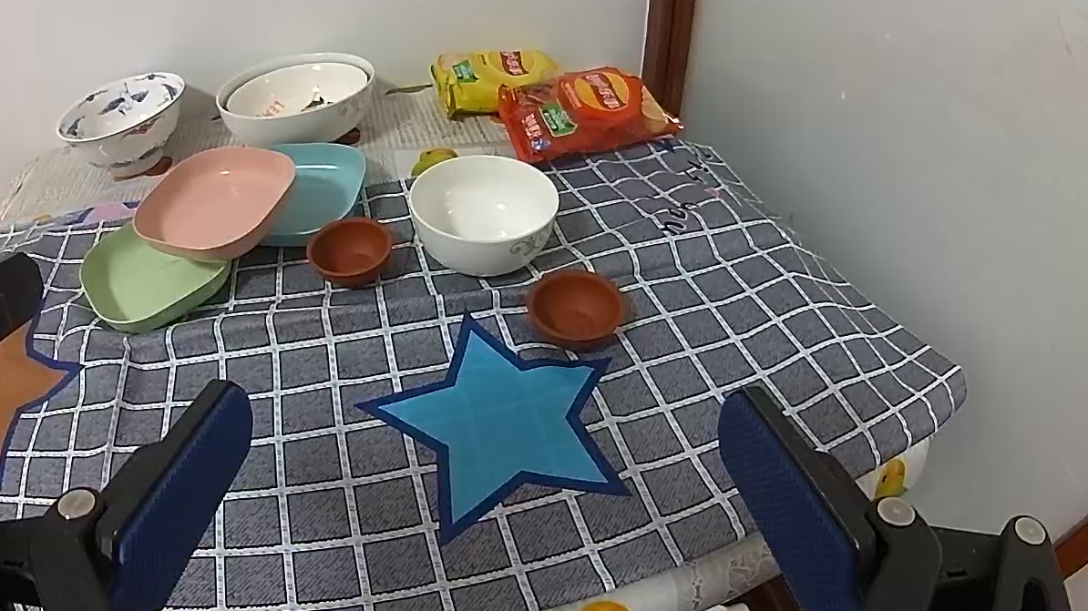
How broad is the white bowl @ [480, 210]? Answer: 4.6 inches
which one closer to camera, the teal plate @ [323, 194] or the grey checked cloth @ [318, 551]? Answer: the grey checked cloth
Which is nearer to the camera, would you say: the blue star @ [500, 424] or the white bowl @ [480, 210]? Answer: the blue star
